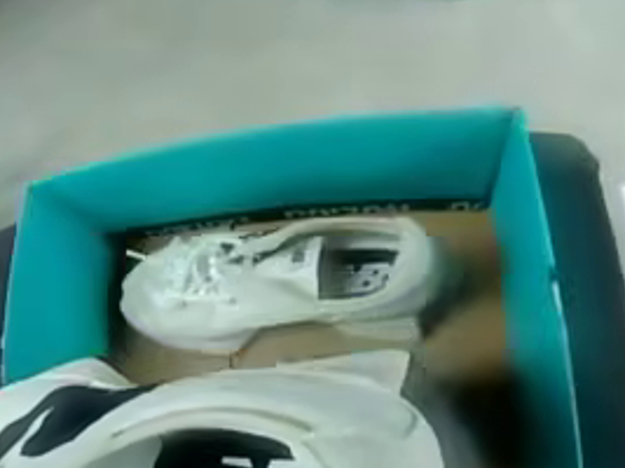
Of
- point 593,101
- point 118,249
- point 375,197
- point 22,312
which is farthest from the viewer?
point 593,101

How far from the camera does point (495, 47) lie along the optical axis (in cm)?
143.6

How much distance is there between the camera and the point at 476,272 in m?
0.420

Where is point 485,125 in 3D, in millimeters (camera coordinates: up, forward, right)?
(79, 327, 117)

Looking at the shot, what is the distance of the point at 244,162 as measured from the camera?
382 millimetres

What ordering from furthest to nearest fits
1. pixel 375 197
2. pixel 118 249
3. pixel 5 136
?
pixel 5 136 → pixel 118 249 → pixel 375 197

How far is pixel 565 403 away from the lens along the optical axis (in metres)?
0.243

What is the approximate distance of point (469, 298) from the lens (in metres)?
0.413

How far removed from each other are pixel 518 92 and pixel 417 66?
1.037 feet

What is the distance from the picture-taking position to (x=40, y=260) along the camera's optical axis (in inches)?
15.29

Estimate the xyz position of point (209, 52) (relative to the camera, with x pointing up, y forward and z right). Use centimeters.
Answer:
(65.1, 167.0, -38.5)

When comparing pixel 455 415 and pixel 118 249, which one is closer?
pixel 455 415

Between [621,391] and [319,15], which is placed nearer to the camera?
[621,391]

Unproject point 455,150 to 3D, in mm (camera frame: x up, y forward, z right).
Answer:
(65, 360, 105)

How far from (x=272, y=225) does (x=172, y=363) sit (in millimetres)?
164

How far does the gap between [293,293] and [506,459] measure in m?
0.222

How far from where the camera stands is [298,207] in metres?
0.451

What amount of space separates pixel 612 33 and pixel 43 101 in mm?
2173

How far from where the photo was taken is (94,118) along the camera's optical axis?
1679 millimetres

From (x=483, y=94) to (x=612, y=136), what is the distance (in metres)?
0.403

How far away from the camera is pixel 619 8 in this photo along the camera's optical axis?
143.1cm

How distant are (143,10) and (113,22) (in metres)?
0.153

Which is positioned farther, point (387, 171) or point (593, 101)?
point (593, 101)
